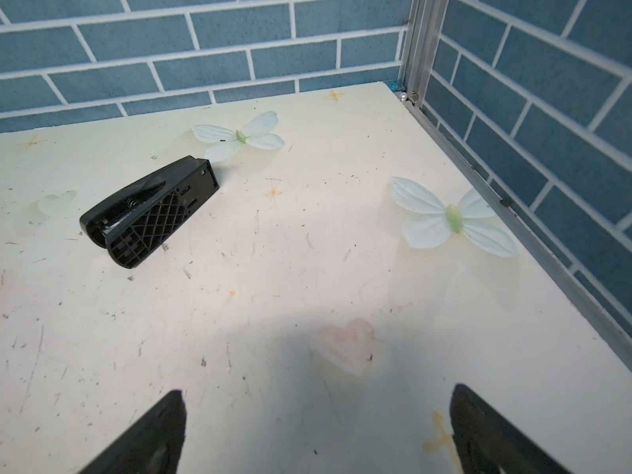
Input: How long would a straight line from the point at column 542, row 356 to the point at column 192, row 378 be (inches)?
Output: Roughly 8.3 inches
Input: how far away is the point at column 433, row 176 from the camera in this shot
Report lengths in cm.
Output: Roughly 27.3 centimetres
